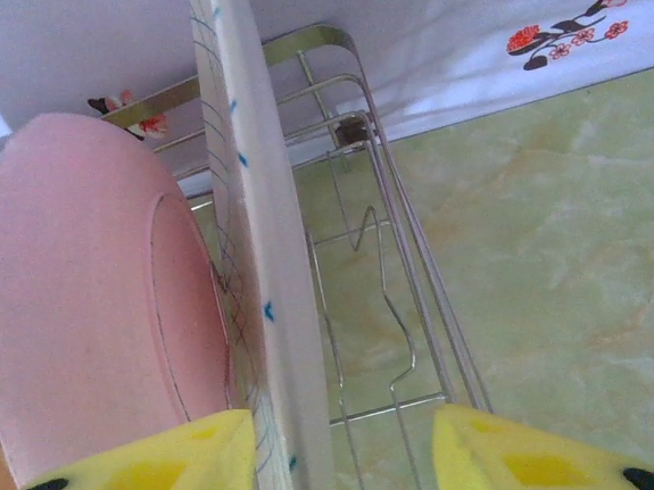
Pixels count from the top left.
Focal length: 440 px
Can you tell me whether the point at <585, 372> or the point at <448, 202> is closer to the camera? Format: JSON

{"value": "point at <585, 372>"}

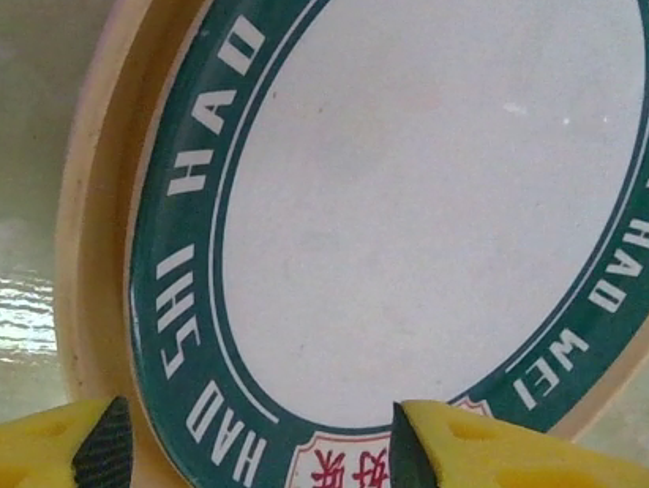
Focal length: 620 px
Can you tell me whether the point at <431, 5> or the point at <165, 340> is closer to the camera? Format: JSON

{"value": "point at <165, 340>"}

